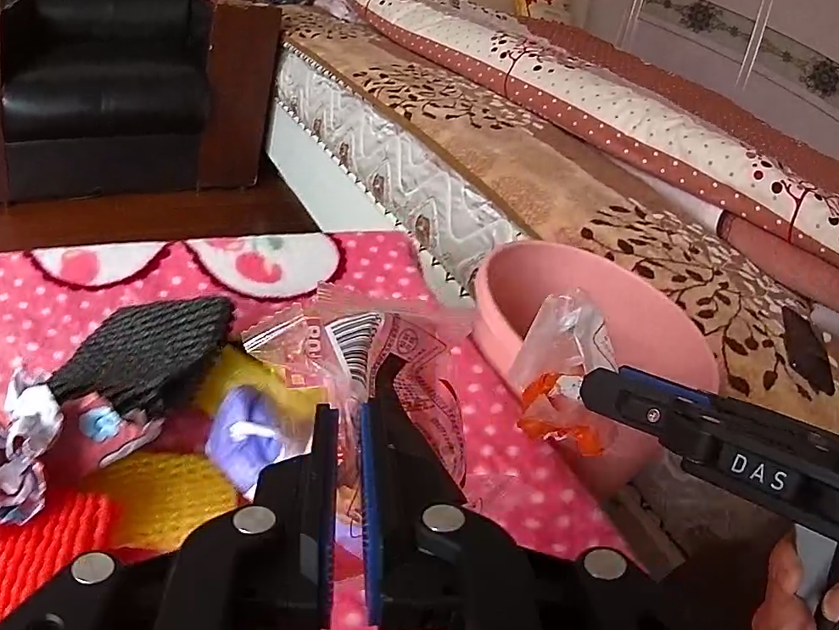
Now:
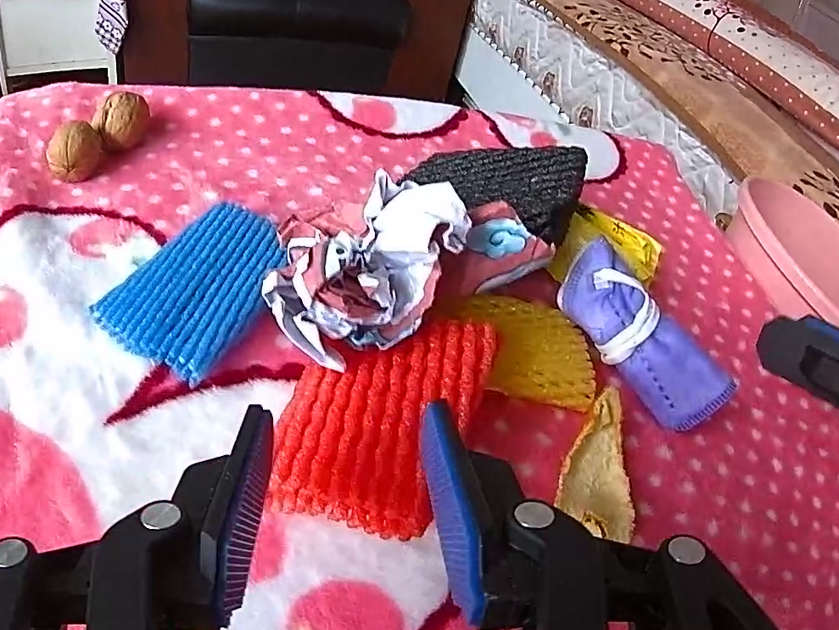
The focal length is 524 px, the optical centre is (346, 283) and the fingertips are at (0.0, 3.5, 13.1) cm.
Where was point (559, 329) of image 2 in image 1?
[208, 479]
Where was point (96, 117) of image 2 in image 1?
out of view
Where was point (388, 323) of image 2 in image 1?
[24, 503]
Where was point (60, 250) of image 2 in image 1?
out of view
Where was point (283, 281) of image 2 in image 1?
out of view
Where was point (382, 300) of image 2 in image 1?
[10, 488]
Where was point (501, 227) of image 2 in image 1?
[100, 415]
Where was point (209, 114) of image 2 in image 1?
out of view
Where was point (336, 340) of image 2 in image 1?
out of view
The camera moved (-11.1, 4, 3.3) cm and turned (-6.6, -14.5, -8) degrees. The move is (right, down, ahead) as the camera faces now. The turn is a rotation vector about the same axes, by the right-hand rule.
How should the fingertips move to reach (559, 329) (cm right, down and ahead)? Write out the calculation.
In image 1: (208, 479)
Lens distortion: too large to triangulate
Estimated depth ≈ 22.1 cm
Right of the camera ≈ 9.6 cm
Down from the camera ≈ 2.1 cm
Offset = (right, down, depth) - fingertips = (9.6, 2.1, 22.1) - (0.0, 3.5, 13.1) = (9.6, -1.4, 9.0) cm
If I closed now, would that point be between the fingertips? no
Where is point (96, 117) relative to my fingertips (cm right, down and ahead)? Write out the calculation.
In image 1: out of view, so can't triangulate
Estimated depth ≈ 26.7 cm
Right of the camera ≈ -14.5 cm
Down from the camera ≈ -9.6 cm
Offset = (right, down, depth) - fingertips = (-14.5, -9.6, 26.7) - (0.0, 3.5, 13.1) = (-14.5, -13.1, 13.6) cm
If I closed now, would that point be between the fingertips? no
